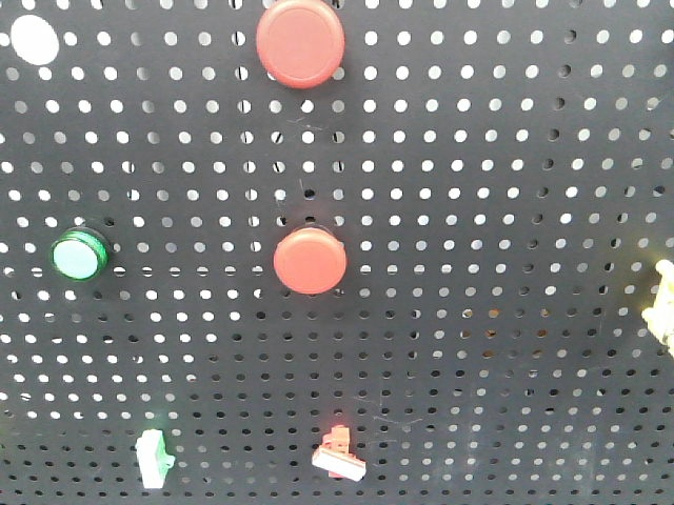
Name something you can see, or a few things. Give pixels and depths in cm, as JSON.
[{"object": "green round button", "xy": [74, 255], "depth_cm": 28.3}, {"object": "black perforated pegboard panel", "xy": [494, 179], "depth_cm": 28.0}]
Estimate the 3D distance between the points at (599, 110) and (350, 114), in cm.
12.7
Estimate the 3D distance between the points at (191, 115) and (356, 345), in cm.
16.8
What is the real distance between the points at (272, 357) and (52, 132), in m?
0.178
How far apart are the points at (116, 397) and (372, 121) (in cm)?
24.5
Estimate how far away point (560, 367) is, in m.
0.339
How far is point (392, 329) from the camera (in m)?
0.322
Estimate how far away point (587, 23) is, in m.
0.247
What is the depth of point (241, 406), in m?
0.348
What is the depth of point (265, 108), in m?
0.261
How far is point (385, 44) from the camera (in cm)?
25.0
